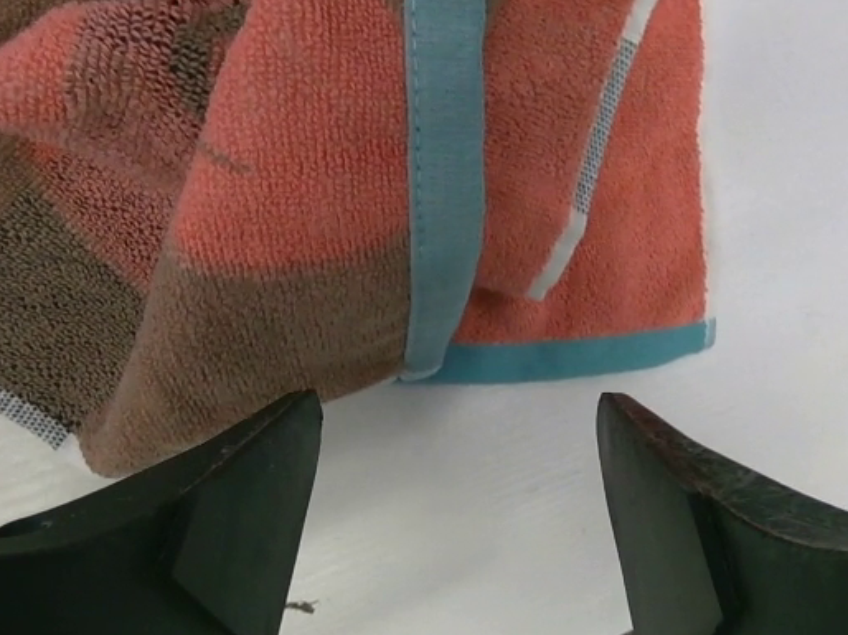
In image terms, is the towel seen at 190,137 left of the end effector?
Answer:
yes
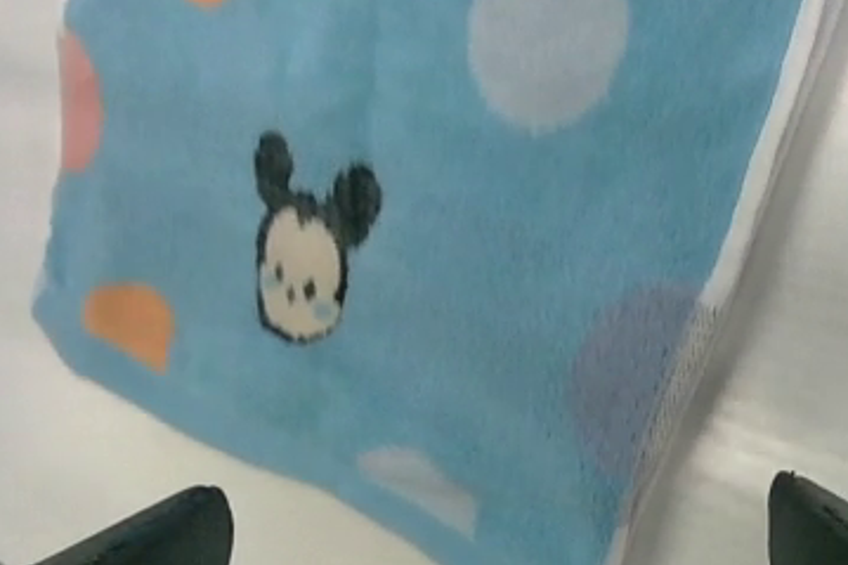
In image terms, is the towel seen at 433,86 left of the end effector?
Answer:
yes
